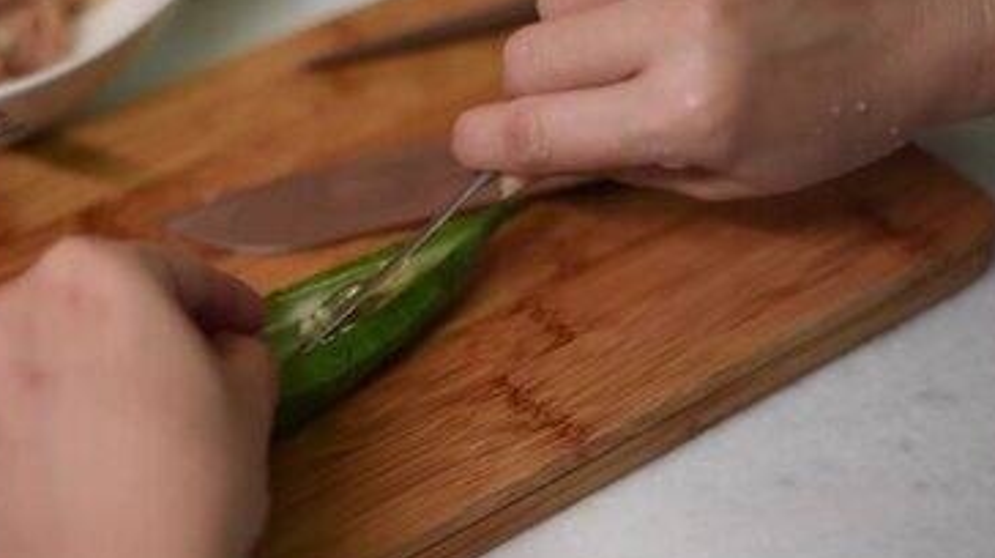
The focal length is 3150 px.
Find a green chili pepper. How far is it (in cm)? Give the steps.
Pixel: (375, 321)
Edges: (277, 408), (512, 206)
Size in pixels = √((512 − 277)² + (408 − 206)²) = 310 px
Physical size ≈ 6.5 cm
Distance from the camera = focal length × physical size ÷ size in pixels = 3150 × 6.5 ÷ 310 = 66.0 cm
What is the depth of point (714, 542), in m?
0.644
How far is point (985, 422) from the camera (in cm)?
66.7
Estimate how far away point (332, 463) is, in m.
0.644
